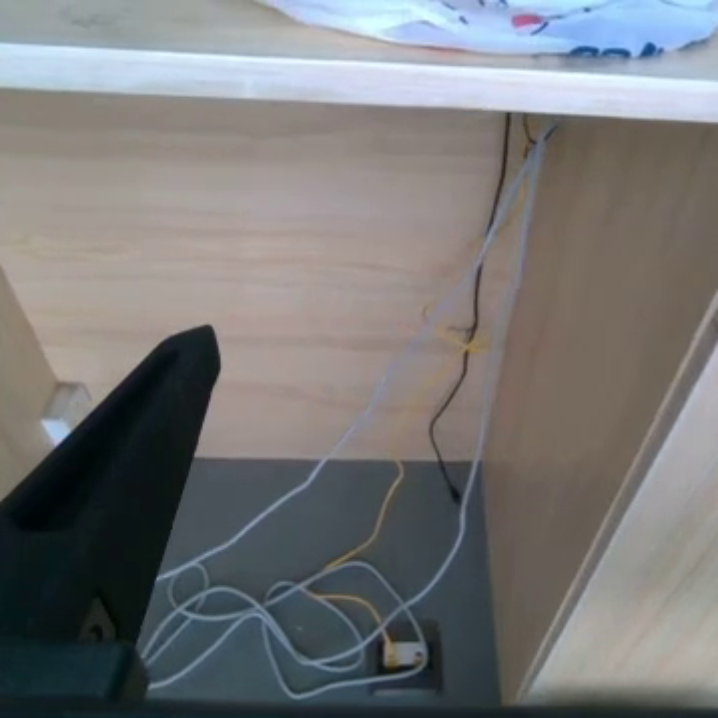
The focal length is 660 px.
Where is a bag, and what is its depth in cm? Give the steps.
Location: (476, 33)
Endpoints: (335, 29), (714, 29)
Size in the image = 714 − 335 = 379 px
Real size ≈ 15.7 cm
Depth = focal length × real size / size in the image = 660 × 15.7 / 379 = 27.3 cm
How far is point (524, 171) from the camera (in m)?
0.711
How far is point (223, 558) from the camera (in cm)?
100.8
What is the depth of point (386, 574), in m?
1.007
